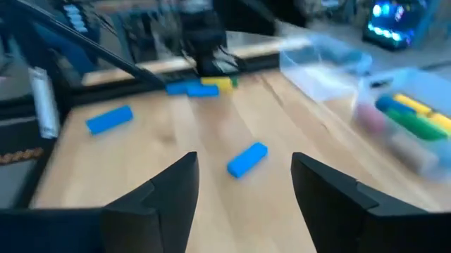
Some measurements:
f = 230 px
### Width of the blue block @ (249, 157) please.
29 mm

